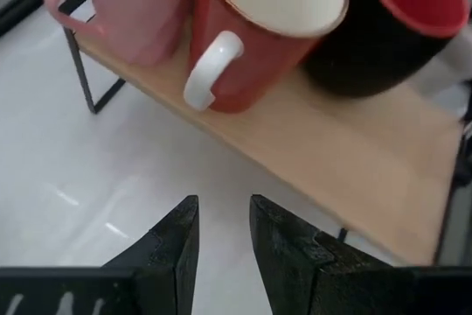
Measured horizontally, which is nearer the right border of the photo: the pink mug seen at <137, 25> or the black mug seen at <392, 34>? the black mug
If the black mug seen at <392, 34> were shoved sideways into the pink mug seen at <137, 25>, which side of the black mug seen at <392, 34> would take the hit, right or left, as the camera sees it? left
